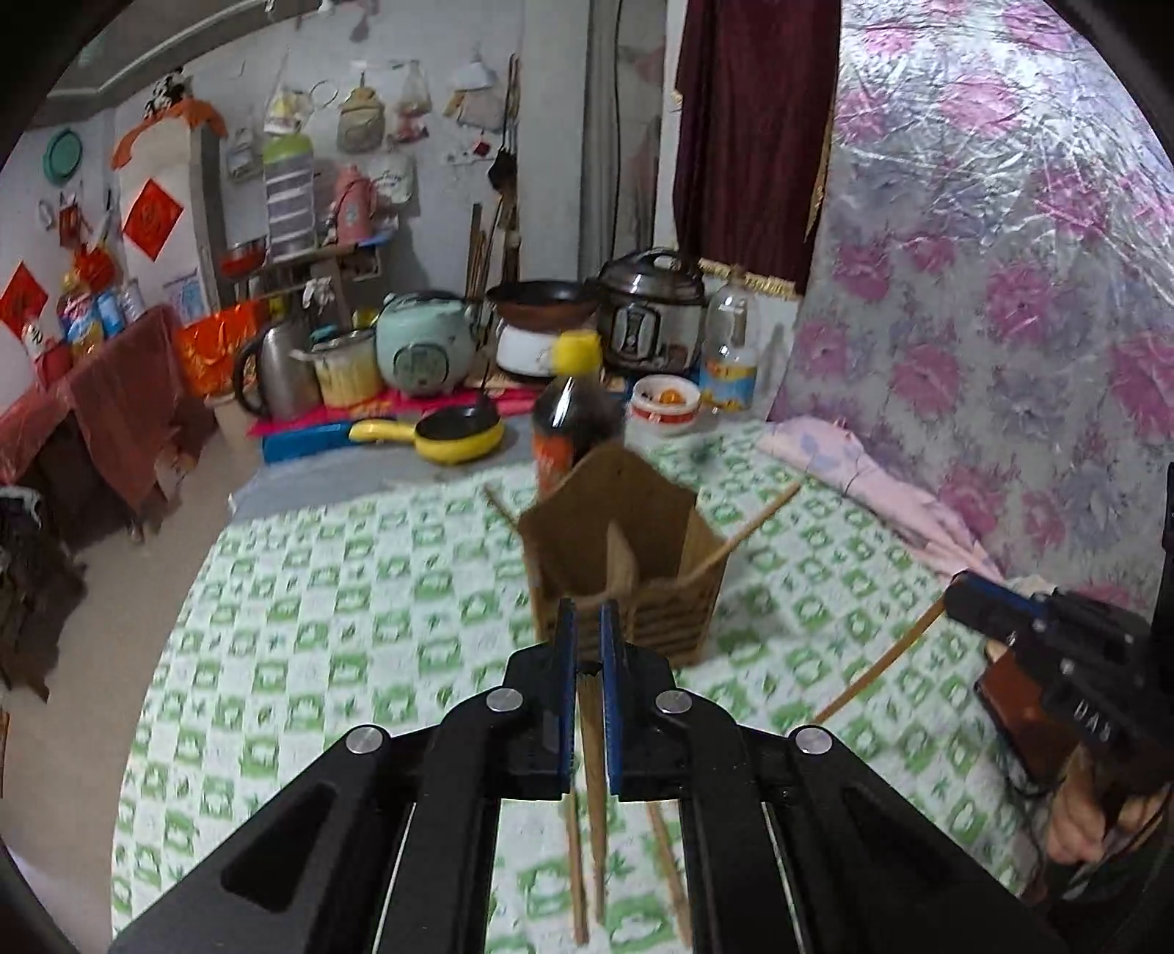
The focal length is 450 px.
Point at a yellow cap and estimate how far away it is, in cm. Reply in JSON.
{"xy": [577, 352], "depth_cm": 31.6}
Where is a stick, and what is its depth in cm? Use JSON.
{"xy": [666, 856], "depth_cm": 24.3}
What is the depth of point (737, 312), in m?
0.74
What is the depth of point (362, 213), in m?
1.50
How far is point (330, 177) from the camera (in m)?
1.50
